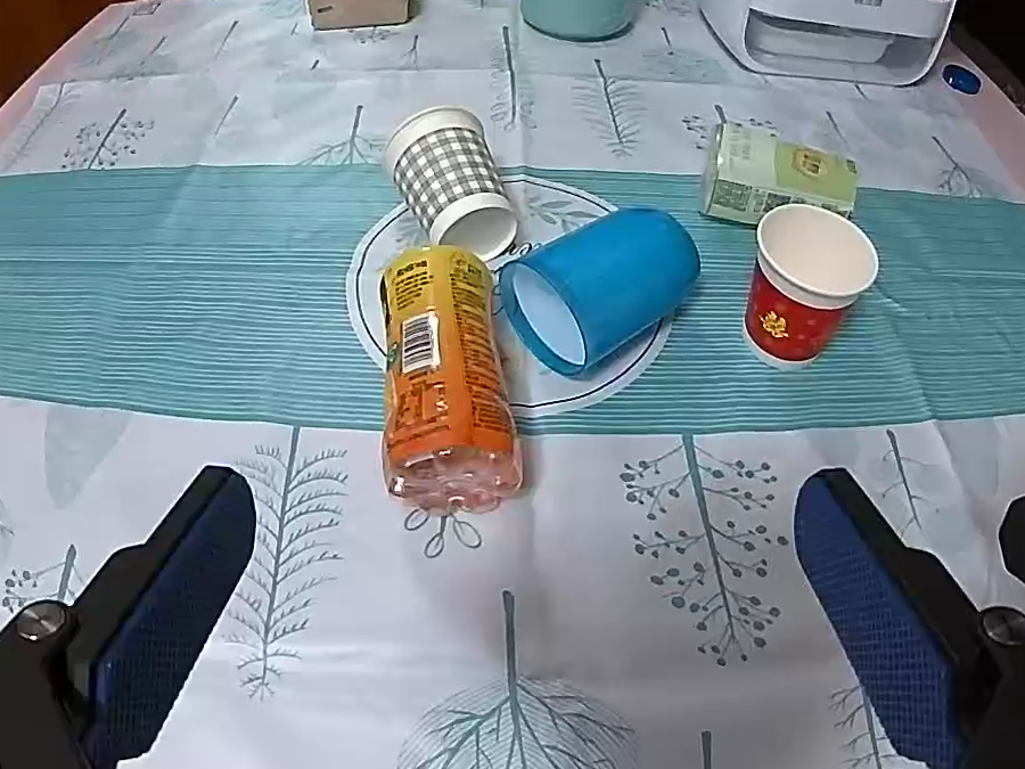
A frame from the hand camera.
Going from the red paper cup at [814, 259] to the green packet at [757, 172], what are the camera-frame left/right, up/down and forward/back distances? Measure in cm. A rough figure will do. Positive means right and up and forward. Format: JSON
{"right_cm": -1, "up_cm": 6, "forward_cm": 7}

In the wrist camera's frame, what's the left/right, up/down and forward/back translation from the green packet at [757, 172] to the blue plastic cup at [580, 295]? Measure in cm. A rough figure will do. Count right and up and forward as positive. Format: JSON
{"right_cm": -13, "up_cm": -8, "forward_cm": -9}

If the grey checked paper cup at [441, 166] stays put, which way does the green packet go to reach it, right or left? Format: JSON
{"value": "left"}

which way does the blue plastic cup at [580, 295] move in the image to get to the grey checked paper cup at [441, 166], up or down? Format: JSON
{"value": "up"}

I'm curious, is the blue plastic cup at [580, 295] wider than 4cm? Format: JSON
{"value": true}

